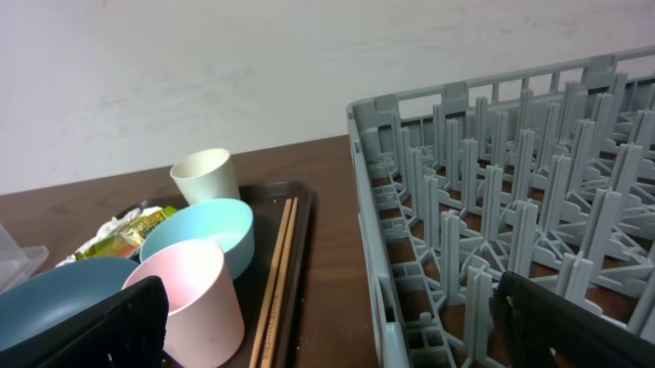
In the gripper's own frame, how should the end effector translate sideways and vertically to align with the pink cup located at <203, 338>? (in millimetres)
left: 85 millimetres, then down: 123 millimetres
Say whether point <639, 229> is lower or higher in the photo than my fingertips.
higher
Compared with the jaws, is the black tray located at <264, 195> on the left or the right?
left
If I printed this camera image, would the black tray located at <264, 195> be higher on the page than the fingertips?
yes
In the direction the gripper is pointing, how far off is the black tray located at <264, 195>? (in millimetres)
around 354 millimetres
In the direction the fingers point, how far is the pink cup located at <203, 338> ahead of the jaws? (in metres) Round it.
around 0.09 metres
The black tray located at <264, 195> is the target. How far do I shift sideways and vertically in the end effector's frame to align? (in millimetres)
left: 88 millimetres, then down: 144 millimetres
